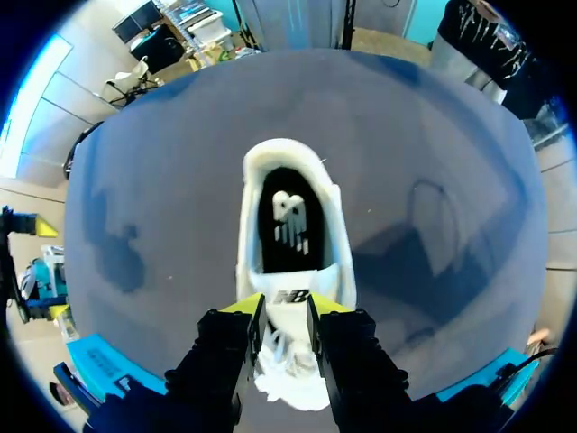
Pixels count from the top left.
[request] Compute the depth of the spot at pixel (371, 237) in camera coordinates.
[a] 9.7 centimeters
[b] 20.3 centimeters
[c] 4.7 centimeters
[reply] b
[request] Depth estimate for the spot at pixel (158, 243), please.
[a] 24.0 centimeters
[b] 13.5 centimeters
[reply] a
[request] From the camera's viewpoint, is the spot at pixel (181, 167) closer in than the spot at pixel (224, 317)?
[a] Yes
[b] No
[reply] b
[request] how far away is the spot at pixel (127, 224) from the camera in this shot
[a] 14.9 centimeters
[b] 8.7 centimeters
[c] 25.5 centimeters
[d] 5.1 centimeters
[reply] c
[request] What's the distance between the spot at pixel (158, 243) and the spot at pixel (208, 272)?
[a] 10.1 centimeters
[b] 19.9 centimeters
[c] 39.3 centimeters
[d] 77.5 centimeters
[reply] a
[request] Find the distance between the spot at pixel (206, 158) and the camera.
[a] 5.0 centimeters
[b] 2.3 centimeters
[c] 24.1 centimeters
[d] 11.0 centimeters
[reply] c
